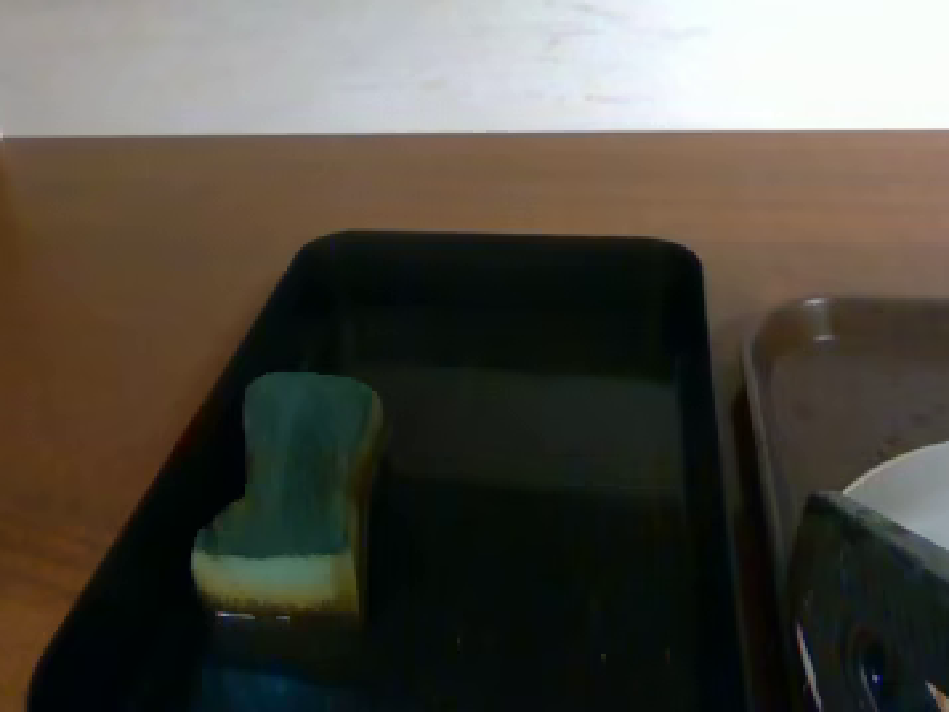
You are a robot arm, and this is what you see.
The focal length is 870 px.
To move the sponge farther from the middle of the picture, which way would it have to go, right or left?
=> left
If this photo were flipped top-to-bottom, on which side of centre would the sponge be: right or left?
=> left
